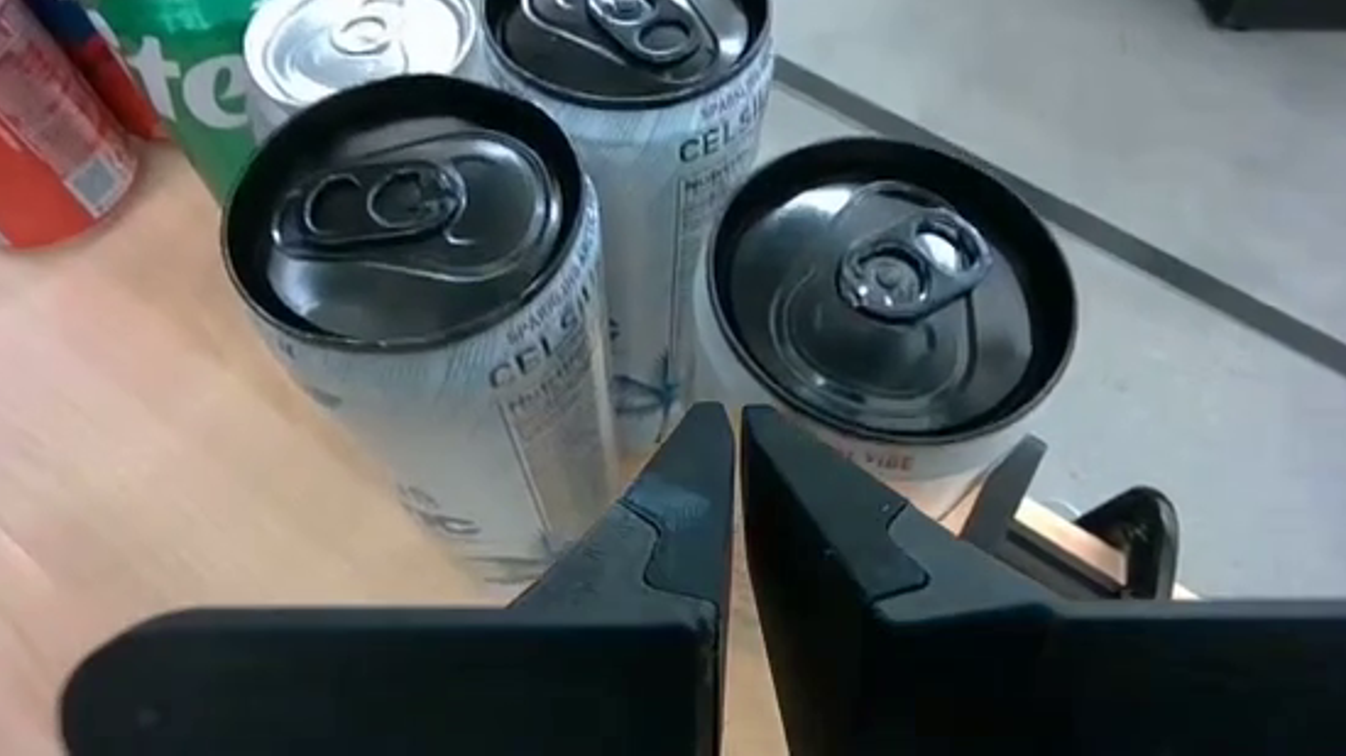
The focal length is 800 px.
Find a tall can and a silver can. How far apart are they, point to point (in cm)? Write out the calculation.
Tall can: pixel (412, 216), depth ≈ 11.9 cm
Silver can: pixel (368, 23), depth ≈ 19.1 cm
Offset in the image plane ≈ 6.5 cm
Depth offset = 19.1 - 11.9 = 7.2 cm
Straight-line distance = √(offset in the image plane² + depth offset²) = √(6.5² + 7.2²) = 9.7 cm
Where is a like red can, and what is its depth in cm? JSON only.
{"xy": [13, 145], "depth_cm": 25.9}
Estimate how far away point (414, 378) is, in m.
0.111
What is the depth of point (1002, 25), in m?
1.865
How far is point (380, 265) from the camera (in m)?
0.115
